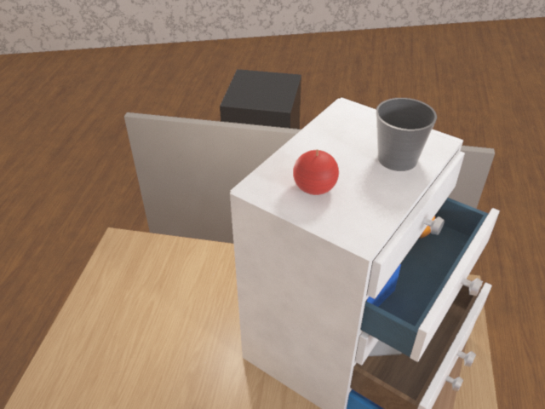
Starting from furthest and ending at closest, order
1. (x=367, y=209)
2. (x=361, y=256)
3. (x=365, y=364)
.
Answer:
1. (x=365, y=364)
2. (x=367, y=209)
3. (x=361, y=256)

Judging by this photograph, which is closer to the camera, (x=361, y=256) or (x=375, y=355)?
(x=361, y=256)

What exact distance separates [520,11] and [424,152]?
3.51 metres

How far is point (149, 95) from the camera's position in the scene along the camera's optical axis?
308.7 cm

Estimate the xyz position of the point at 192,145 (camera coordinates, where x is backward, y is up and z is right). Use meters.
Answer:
(-1.442, 0.157, -0.211)

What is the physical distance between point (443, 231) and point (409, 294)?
6.59 inches

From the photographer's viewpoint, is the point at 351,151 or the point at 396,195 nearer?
the point at 396,195

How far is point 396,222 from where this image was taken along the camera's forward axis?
75.4 centimetres

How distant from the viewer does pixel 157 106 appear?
2.99 meters

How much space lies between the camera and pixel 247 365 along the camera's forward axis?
1084mm

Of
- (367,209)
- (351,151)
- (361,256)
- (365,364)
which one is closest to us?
(361,256)

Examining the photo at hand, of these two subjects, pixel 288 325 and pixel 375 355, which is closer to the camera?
pixel 288 325

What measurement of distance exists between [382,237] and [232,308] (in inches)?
21.40

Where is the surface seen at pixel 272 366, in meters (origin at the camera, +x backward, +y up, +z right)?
(-1.039, -0.310, 0.001)

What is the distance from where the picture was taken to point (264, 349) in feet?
3.35

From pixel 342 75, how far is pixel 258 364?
2469mm

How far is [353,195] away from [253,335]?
37.0 centimetres

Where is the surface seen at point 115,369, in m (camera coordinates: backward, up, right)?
(-1.079, -0.327, -0.312)

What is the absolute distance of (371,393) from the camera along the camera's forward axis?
911 millimetres

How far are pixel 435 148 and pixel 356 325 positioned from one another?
314 mm

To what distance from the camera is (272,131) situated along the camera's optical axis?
1366 millimetres

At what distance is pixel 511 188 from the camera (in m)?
2.47

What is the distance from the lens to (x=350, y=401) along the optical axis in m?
0.97
